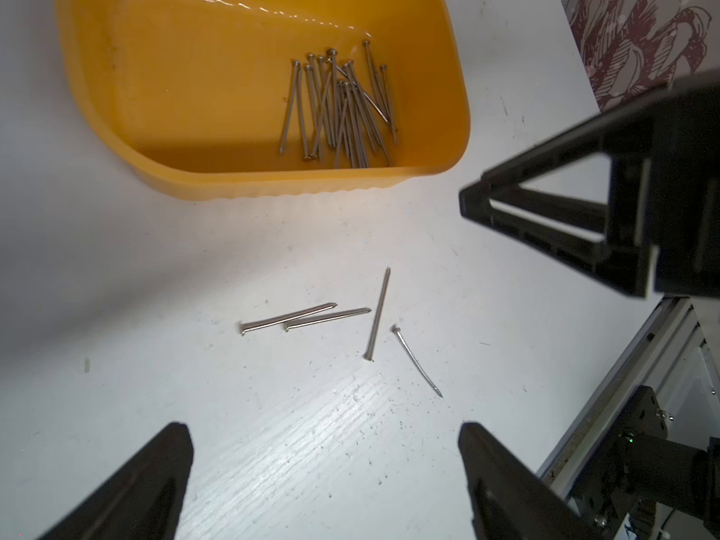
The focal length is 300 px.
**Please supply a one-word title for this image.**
Nails

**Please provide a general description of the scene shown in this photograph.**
A yellow-orange container holding a cluster of thin nails rests on a white surface, and four more nails lie loose in front of it. Black gripper parts extend into the view from the right and the bottom. Some mechanical hardware and a red-and-white patterned area are visible beyond the edge of the surface.

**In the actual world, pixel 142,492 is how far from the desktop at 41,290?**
about 151 millimetres

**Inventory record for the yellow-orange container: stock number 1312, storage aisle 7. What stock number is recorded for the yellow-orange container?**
1312

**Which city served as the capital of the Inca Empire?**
The capital of the Inca Empire was Cusco, in present-day Peru.

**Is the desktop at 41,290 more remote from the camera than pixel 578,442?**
no

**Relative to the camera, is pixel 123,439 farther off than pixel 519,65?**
no

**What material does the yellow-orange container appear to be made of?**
Plastic

